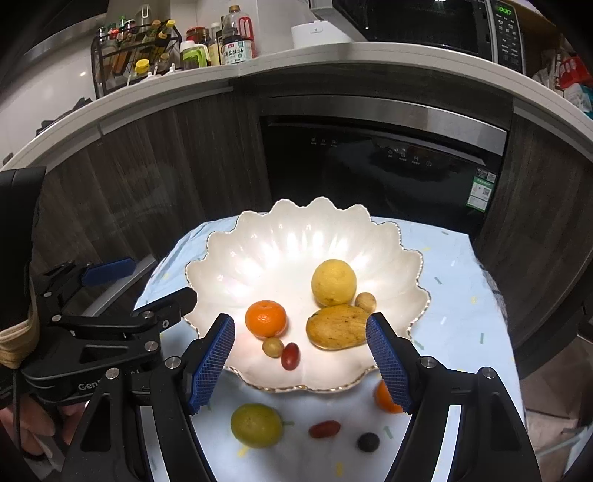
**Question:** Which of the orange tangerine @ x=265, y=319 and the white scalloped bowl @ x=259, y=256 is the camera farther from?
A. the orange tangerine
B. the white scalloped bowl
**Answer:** B

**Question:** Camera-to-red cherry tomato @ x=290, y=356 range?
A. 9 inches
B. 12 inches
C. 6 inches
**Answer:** A

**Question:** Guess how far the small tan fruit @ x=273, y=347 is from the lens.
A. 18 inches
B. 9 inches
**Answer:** B

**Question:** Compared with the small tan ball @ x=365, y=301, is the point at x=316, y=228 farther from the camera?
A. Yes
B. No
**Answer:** A

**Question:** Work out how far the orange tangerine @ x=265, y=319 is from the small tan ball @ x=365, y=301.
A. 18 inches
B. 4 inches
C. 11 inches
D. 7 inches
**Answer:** B

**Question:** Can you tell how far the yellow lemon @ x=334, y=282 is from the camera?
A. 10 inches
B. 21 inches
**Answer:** A

